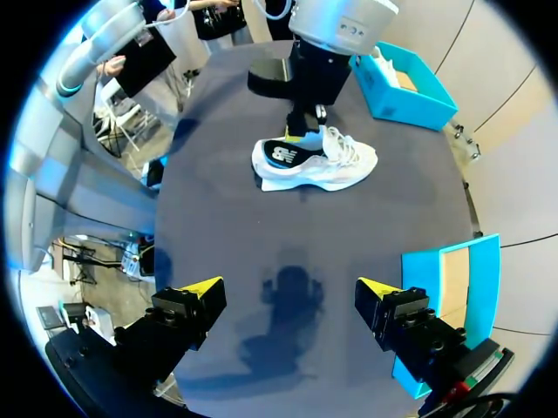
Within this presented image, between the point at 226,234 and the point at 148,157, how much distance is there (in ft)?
5.633

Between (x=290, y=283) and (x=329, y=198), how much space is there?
8.33 inches

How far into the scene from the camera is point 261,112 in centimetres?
48.1

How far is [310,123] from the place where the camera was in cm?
20.6

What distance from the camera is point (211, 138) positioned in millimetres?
465

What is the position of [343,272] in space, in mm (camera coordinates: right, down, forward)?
(115, 129, 381)

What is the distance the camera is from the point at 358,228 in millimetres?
402

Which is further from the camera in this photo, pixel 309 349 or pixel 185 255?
pixel 185 255

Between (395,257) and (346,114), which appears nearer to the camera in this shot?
(395,257)

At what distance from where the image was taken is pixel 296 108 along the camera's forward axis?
217mm

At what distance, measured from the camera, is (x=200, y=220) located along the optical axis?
412mm

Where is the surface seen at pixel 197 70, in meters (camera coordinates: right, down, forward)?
(-1.212, -1.867, 1.589)

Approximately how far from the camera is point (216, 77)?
541mm

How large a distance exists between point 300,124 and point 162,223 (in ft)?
1.413

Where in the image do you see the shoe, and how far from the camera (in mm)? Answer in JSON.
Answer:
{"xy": [336, 161], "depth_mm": 345}

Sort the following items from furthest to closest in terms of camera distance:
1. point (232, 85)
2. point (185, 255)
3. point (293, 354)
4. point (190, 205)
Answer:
point (232, 85) → point (190, 205) → point (185, 255) → point (293, 354)

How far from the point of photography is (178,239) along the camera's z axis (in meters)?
0.403

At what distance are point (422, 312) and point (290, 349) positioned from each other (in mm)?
390
